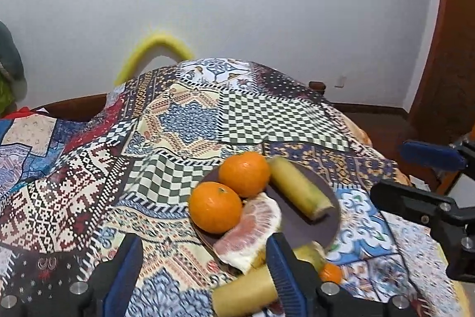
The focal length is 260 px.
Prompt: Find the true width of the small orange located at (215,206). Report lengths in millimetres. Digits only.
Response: 61

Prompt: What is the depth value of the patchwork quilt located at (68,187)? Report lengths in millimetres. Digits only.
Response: 333

